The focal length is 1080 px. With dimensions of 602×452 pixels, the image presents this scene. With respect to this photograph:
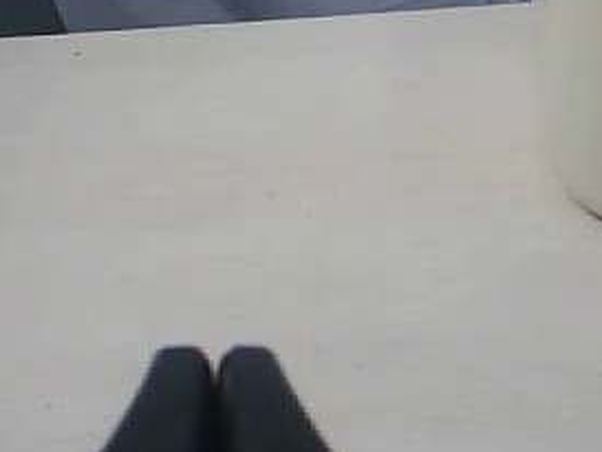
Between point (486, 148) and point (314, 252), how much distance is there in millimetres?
115

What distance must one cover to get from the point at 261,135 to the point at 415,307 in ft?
0.53

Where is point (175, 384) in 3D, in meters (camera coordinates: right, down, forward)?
(-0.012, 0.015, 0.106)

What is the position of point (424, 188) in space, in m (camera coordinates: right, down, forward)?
(0.057, -0.018, 0.508)

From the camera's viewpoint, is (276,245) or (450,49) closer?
(276,245)

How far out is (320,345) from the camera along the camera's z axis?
0.42 metres

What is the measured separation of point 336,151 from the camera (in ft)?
1.78

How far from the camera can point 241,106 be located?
1.924 ft

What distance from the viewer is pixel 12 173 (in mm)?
546

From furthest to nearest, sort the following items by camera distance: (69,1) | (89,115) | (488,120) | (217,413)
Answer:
1. (69,1)
2. (89,115)
3. (488,120)
4. (217,413)

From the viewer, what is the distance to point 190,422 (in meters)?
0.10

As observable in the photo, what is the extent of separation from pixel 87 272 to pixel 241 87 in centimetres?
17.9

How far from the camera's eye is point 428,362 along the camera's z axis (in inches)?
16.11

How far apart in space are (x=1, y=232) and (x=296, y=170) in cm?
14.4

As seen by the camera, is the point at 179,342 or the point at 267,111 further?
the point at 267,111

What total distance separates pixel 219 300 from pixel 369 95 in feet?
0.61

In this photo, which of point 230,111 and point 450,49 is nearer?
point 230,111

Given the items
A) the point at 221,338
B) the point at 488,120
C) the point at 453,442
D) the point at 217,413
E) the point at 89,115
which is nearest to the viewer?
the point at 217,413

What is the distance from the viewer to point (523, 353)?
411mm

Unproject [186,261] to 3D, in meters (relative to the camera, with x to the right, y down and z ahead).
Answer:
(-0.050, 0.015, 0.473)

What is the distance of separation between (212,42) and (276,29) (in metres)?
0.04

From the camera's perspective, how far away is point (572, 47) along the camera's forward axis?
438 mm

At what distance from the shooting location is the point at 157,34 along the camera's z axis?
0.68 meters
